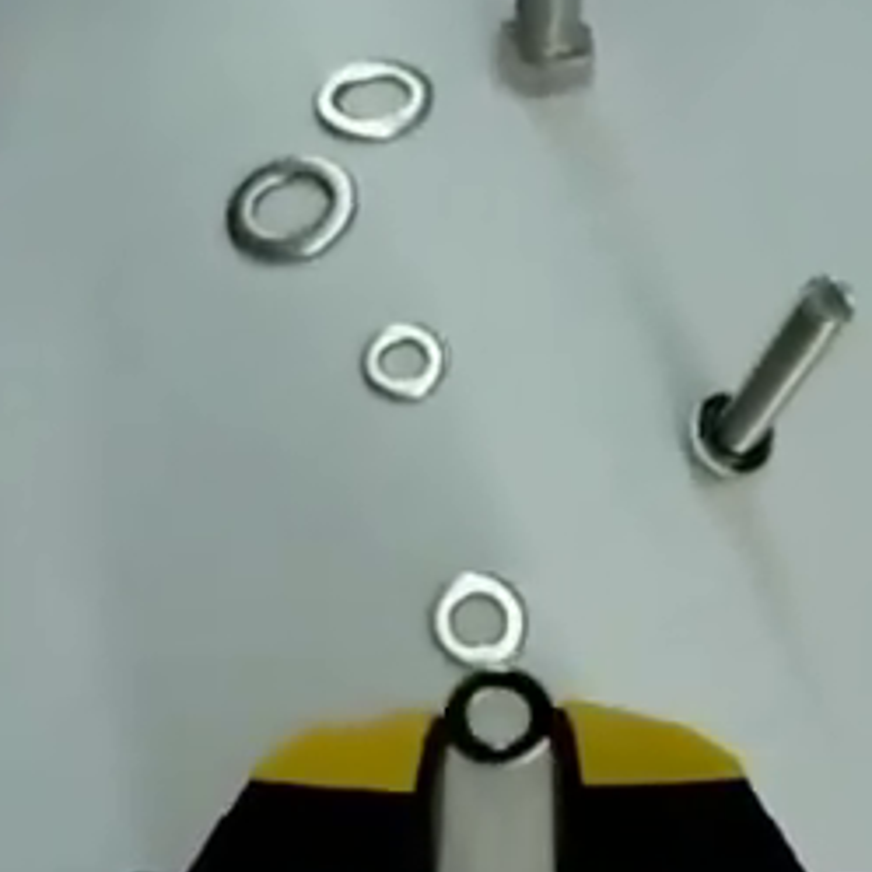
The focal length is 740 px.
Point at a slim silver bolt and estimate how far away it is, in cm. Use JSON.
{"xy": [737, 421], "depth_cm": 14.4}
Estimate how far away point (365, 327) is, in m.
0.18
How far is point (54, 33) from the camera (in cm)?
25.0
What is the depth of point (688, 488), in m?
0.16
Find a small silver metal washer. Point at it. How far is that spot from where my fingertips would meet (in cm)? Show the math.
Where the fingertips would meet: pixel (493, 721), depth ≈ 12.5 cm
Small silver metal washer: pixel (481, 653), depth ≈ 14.2 cm
Forward = object depth - fingertip depth = 14.2 - 12.5 = 1.7 cm
Right of the fingertips ≈ -0.2 cm
Down from the fingertips ≈ -0.8 cm
Total distance = √(forward² + right² + down²) = √(1.7² + (-0.2)² + (-0.8)²) = 1.9 cm
